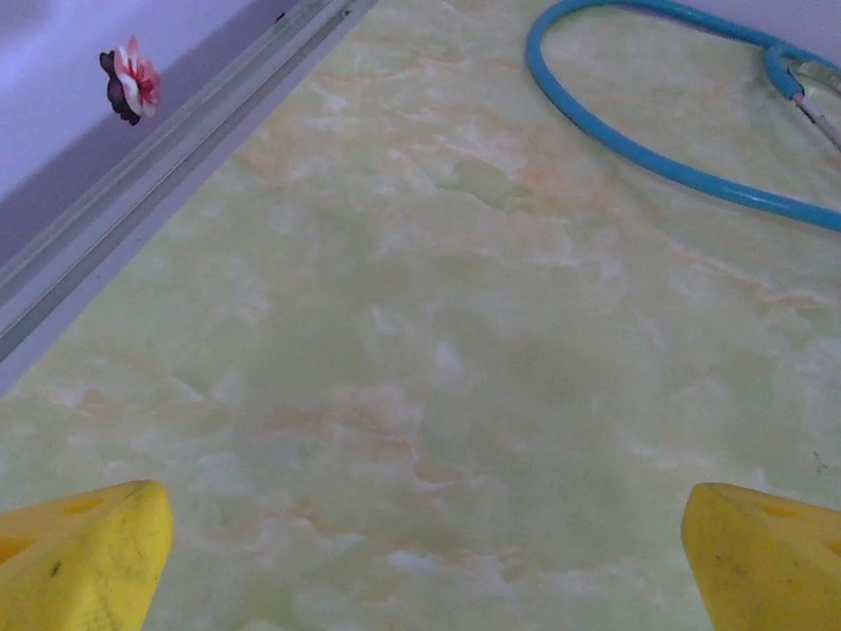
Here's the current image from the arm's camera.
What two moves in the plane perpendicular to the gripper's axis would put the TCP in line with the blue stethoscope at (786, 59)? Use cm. 22.7cm right and 5.5cm up
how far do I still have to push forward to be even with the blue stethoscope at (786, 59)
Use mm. About 301mm
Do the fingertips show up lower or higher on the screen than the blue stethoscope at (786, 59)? Lower
